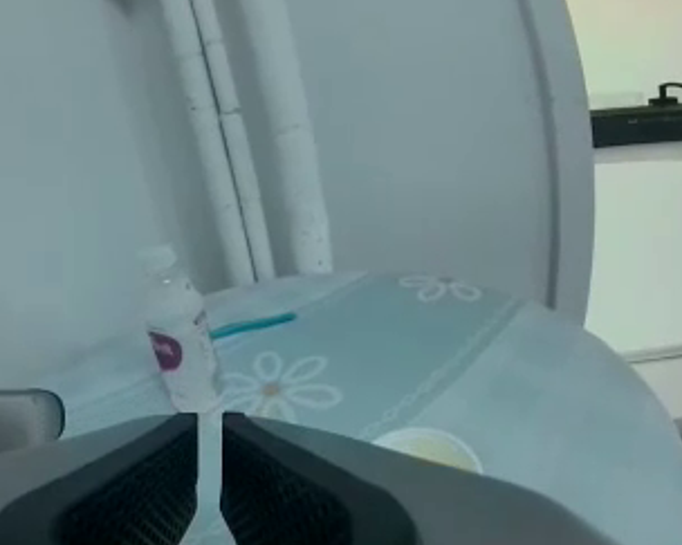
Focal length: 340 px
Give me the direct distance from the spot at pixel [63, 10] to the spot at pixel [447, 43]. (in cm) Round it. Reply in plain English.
Straight-line distance, the spot at pixel [63, 10] to the spot at pixel [447, 43]: 95 centimeters.
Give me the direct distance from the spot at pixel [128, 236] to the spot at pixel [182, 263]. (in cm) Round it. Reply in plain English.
Straight-line distance, the spot at pixel [128, 236] to the spot at pixel [182, 263]: 22 centimeters.
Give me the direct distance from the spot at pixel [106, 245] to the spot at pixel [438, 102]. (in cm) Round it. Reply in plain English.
Straight-line distance, the spot at pixel [106, 245] to the spot at pixel [438, 102]: 86 centimeters.
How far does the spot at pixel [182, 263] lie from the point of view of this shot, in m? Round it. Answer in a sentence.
The camera is separated from the spot at pixel [182, 263] by 0.95 meters.
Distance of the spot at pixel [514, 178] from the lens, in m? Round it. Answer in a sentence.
The spot at pixel [514, 178] is at a depth of 0.81 meters.
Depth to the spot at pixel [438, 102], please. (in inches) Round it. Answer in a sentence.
Along the camera's viewing axis, the spot at pixel [438, 102] is 30 inches out.
